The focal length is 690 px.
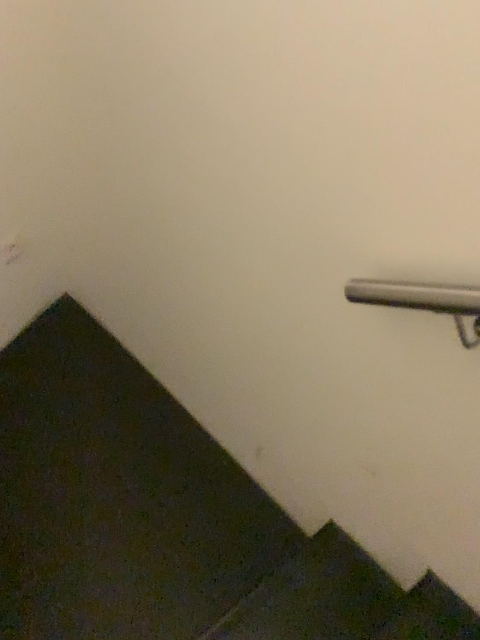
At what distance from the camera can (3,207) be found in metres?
2.13

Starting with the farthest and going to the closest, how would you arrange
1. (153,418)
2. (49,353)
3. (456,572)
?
(49,353) > (153,418) > (456,572)

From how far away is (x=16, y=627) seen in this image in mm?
1753

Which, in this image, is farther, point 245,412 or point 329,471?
point 245,412

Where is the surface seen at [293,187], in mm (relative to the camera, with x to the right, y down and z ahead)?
(100, -247, 1275)

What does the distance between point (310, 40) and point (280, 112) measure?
0.52 feet

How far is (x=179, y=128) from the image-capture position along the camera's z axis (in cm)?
148

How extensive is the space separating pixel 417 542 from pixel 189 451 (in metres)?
0.82

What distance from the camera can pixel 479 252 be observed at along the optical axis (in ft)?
3.31

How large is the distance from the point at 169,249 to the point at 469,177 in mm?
971

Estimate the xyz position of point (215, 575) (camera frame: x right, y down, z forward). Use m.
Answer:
(-0.07, 0.68, 1.86)

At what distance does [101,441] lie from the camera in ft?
7.07

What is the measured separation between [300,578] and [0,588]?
2.58 ft

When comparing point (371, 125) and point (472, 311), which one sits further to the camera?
point (371, 125)

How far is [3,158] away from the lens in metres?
2.04

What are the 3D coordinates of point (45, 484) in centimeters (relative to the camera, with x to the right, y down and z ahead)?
(-57, 48, 204)

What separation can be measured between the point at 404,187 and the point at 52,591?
1.40 m

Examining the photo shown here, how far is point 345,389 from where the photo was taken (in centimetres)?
145

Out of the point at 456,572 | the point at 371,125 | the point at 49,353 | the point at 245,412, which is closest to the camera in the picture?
the point at 371,125

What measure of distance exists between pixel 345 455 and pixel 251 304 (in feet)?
1.33

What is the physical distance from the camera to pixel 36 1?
1708 mm

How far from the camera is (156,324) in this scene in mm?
2073
